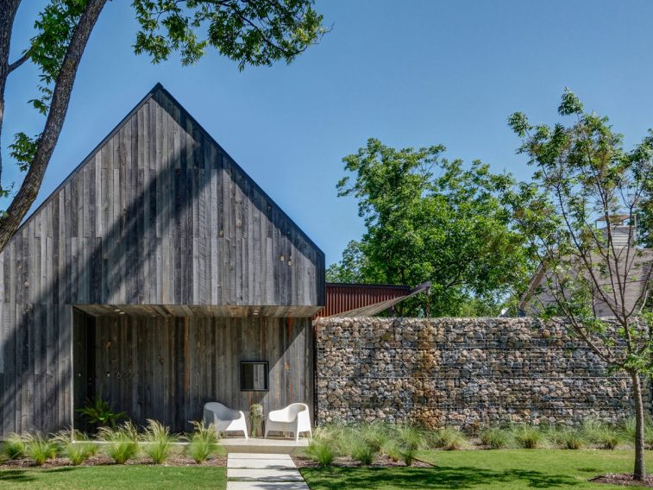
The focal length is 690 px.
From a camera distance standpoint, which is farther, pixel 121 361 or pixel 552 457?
pixel 121 361

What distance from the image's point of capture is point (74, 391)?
41.3 feet

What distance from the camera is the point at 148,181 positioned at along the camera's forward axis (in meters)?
12.0

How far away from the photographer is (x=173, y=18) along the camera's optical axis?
34.8 feet

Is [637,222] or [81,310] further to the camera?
[81,310]

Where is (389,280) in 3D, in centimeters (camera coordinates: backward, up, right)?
(-2687, -139, 244)

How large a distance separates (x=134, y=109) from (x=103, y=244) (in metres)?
2.45

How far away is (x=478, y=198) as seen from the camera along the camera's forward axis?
1123 inches

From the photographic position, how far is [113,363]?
45.2 ft

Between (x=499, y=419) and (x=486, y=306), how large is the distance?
16.1 m

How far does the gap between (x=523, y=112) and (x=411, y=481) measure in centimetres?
551

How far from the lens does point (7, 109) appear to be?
8831 millimetres

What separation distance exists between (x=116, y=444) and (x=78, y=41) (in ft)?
19.5

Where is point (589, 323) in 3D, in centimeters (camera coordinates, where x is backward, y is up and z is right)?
(-974, -111, 368)

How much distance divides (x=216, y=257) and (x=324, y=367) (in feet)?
12.0

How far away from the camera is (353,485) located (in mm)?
8804

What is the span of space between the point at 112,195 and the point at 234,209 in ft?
6.86

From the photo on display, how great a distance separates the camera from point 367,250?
89.1 feet

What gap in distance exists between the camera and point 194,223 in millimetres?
11848

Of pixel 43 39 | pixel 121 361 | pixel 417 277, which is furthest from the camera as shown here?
pixel 417 277

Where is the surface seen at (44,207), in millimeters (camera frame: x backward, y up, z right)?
(-11689, 635, -4771)

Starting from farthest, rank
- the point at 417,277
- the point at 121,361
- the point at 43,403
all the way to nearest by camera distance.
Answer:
the point at 417,277, the point at 121,361, the point at 43,403

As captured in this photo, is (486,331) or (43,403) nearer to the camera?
(43,403)
